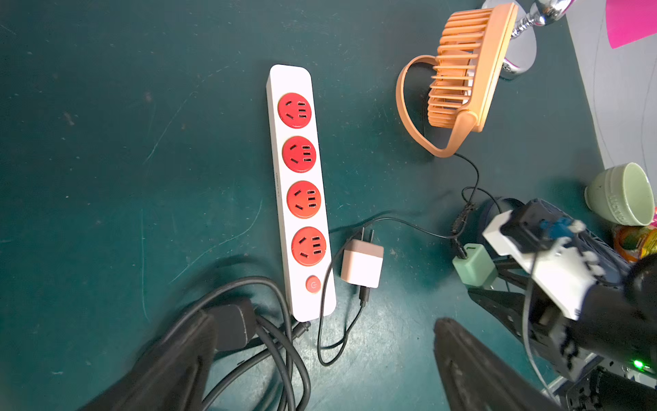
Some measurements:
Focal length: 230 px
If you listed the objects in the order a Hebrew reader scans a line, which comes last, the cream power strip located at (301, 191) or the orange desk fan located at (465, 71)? the cream power strip
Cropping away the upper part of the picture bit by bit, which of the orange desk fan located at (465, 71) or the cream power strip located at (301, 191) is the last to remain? the cream power strip
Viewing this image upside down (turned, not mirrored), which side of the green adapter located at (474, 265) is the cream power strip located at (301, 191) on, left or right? right
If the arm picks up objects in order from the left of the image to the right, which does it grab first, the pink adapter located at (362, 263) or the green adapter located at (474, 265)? the pink adapter
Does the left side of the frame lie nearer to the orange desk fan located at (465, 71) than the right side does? no
